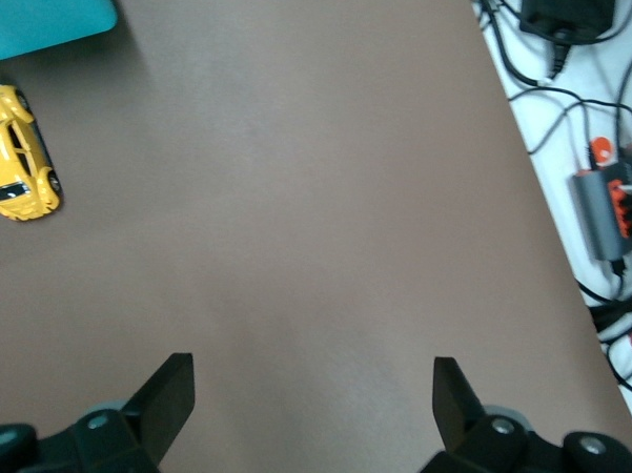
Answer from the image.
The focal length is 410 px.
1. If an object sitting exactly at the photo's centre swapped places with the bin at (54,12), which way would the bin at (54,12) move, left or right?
right
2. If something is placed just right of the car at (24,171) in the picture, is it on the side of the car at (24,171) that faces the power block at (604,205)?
yes
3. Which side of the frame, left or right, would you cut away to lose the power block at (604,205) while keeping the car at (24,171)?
right
